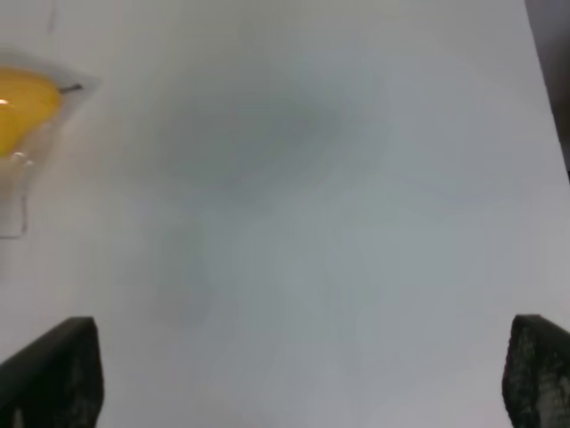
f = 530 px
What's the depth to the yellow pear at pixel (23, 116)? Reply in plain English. The distance between the lens and the yellow pear at pixel (23, 116) is 38.0 cm.
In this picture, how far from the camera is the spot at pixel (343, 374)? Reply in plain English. Seen from the camera, the spot at pixel (343, 374) lies at a depth of 35.6 cm.
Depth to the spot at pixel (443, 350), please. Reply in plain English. The depth of the spot at pixel (443, 350) is 36.5 cm.
